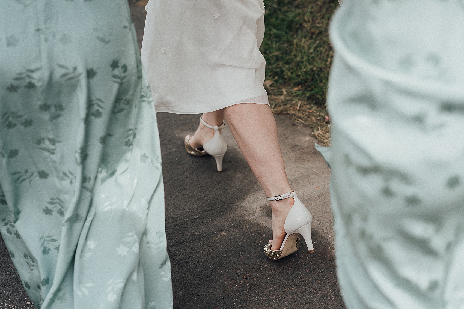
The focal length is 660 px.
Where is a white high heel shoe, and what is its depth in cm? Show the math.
Pixel: (293, 228)
Endpoints: (285, 256), (300, 200)
Size in the image = √((300 - 285)² + (256 - 200)²) = 58 px
True size ≈ 15.1 cm
Distance from the camera = focal length · true size / size in the image = 660 · 15.1 / 58 = 171.8 cm
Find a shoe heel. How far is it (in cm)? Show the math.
Pixel: (306, 236)
Endpoints: (303, 225), (312, 251)
Size in the image = √((312 - 303)² + (251 - 225)²) = 28 px
True size ≈ 7.3 cm
Distance from the camera = focal length · true size / size in the image = 660 · 7.3 / 28 = 172.1 cm
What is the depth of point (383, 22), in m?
1.082
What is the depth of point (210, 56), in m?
1.760
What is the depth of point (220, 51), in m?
1.747
